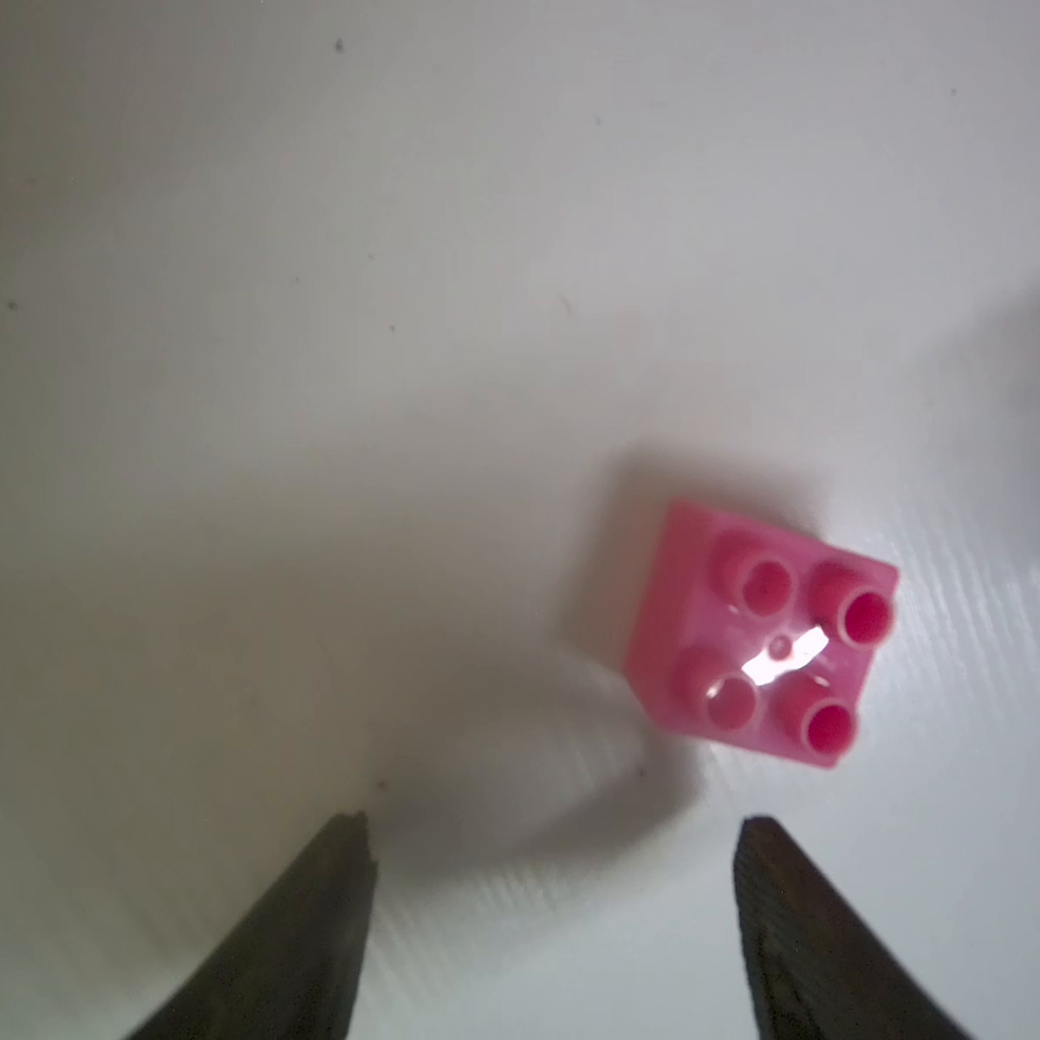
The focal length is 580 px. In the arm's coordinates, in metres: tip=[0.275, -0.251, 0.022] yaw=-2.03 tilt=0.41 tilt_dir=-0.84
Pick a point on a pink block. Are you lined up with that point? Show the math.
Pink block: pixel (762, 630)
Going straight down, the gripper lands at: (548, 816)
Gap right in the picture ≈ 0.029 m
Gap up in the picture ≈ 0.036 m
Picture right, in the arm's axes = (cos(yaw), sin(yaw)) = (cos(-2.03), sin(-2.03)) = (-0.443, -0.896)
Picture up, in the arm's axes = (-sin(yaw), cos(yaw)) = (0.896, -0.443)
Move = gap right × picture right + gap up × picture up = 0.029 × (-0.443, -0.896) + 0.036 × (0.896, -0.443) = (0.019, -0.042) m
New position = tip + move = (0.275, -0.251) + (0.019, -0.042) = (0.294, -0.293) m
Length of the move = √(0.019² + (-0.042)²) = 0.046 m
Lined up (within 0.02 m)? 0.046 ≥ 0.02, so no
